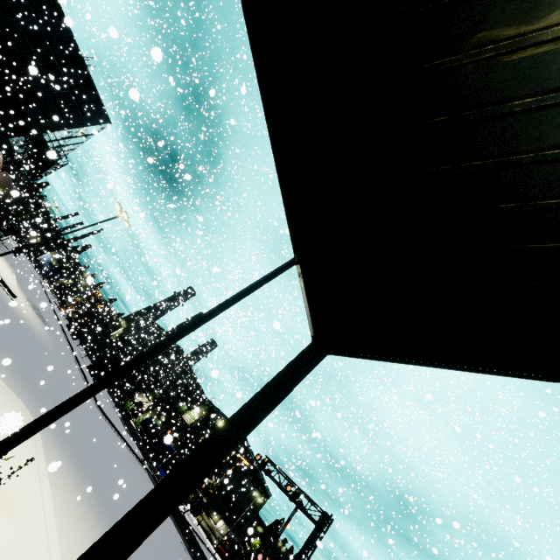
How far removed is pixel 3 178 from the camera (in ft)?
142

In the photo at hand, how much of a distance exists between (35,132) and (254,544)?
335 feet

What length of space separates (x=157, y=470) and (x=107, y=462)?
26753 mm

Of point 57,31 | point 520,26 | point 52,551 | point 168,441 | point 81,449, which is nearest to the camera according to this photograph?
point 520,26

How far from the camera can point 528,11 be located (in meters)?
2.28

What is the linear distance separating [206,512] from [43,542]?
6524 cm

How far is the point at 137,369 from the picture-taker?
5959cm

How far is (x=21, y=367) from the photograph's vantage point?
11.9m

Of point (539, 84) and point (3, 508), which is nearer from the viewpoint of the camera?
point (539, 84)

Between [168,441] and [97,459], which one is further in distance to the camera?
[97,459]

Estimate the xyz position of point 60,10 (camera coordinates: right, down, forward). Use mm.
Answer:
(-21222, -26050, 27109)

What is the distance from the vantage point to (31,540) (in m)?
5.04

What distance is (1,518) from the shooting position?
184 inches

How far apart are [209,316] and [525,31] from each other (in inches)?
269

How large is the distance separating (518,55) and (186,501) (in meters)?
64.2

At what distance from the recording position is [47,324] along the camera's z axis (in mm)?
29219

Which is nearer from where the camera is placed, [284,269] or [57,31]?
[284,269]

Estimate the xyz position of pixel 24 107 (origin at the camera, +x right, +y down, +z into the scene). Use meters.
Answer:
(-22.36, -15.15, 24.55)

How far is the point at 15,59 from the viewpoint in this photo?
2352cm

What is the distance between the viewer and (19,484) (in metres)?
5.81

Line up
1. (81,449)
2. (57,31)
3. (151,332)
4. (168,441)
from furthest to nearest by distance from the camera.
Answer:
(151,332)
(57,31)
(81,449)
(168,441)

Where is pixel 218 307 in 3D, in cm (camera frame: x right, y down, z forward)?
(-161, 72, 731)

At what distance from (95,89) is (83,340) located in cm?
3496
